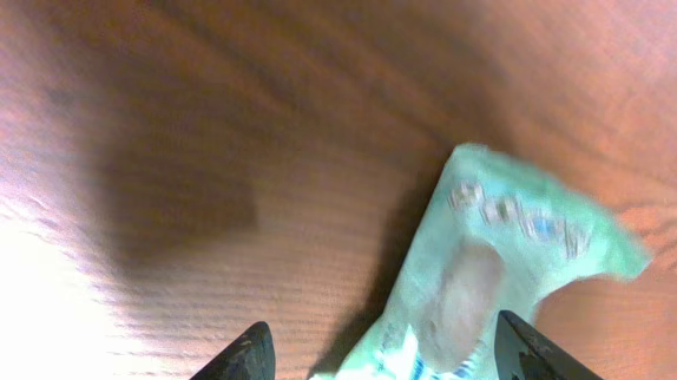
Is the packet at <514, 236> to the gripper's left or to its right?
Right, I think.
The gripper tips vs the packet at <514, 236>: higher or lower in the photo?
In the photo, the gripper tips appear lower than the packet at <514, 236>.
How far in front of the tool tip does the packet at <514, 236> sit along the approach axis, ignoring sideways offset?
5.3 centimetres from the fingertips.
